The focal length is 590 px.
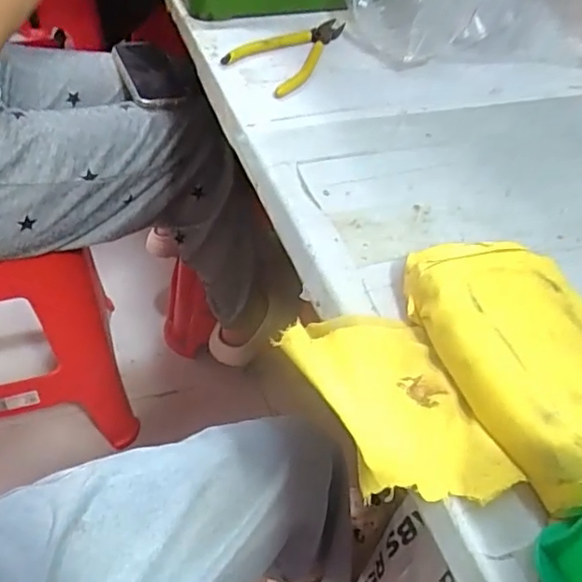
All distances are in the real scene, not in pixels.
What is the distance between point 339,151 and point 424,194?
3.16 inches

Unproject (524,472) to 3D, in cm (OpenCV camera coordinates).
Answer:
(11.4, 9.0, 30.0)

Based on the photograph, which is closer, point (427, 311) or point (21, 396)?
point (427, 311)

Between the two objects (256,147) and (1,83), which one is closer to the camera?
(256,147)

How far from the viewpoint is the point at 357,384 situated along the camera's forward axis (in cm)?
33.3

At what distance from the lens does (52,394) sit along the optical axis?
907mm

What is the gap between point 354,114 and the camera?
540 mm

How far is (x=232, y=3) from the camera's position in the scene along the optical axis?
0.639m

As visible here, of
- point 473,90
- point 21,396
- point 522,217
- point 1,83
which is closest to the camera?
point 522,217

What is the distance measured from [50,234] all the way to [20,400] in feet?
1.065

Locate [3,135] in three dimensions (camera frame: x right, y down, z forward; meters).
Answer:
(-0.333, -0.180, 0.657)

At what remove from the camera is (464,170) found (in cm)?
50.3

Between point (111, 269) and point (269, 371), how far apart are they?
0.421 m

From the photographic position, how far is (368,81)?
591 millimetres

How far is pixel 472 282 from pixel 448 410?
0.265 feet

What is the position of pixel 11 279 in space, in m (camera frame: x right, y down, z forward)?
(-0.365, -0.016, 0.743)

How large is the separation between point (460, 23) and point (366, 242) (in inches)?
12.14

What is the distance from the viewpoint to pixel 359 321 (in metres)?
0.367

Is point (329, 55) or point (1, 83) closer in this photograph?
point (329, 55)

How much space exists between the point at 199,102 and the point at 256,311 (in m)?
0.384

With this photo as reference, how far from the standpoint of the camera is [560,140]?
557 mm

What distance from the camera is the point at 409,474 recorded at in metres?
0.300

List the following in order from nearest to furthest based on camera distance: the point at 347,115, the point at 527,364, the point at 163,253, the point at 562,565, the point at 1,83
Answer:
the point at 562,565 < the point at 527,364 < the point at 347,115 < the point at 1,83 < the point at 163,253
